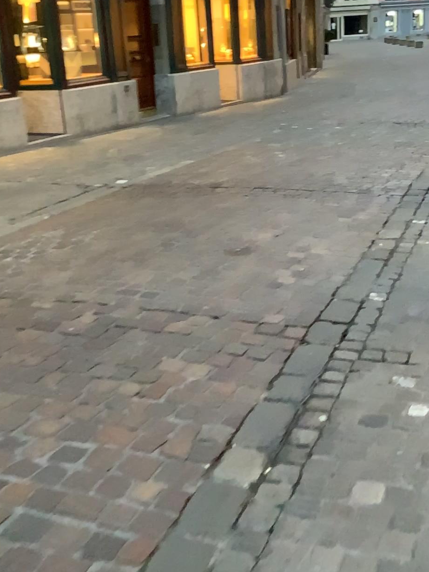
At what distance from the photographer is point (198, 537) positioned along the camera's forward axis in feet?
6.69

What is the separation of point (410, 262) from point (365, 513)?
2.27 meters

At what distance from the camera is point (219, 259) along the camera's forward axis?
13.9ft

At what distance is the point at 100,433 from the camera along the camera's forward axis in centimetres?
254

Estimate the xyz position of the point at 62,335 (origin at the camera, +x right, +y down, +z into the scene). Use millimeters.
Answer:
(-661, 213, 3313)

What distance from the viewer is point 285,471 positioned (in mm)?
2290

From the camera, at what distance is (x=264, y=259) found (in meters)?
4.20

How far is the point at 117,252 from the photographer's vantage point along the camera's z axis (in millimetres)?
4452

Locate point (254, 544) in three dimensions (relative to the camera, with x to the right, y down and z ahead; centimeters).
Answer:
(10, 67, 200)

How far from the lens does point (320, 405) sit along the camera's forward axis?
2.66m

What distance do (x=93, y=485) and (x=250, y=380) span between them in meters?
0.81

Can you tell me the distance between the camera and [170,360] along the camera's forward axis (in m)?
3.05

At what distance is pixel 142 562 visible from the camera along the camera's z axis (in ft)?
6.44

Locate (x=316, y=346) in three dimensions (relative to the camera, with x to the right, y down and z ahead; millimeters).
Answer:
(431, 253, 3141)
